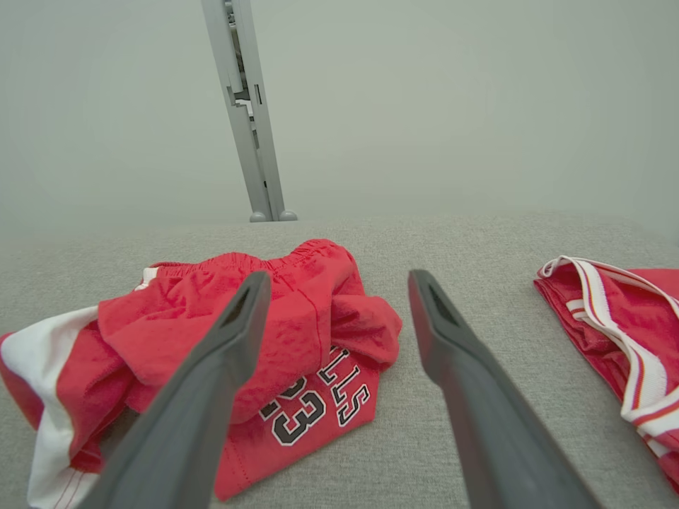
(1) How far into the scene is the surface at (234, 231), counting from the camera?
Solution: 440 millimetres
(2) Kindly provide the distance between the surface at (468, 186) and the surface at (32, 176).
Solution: 970 millimetres
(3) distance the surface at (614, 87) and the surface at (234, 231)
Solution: 712 millimetres
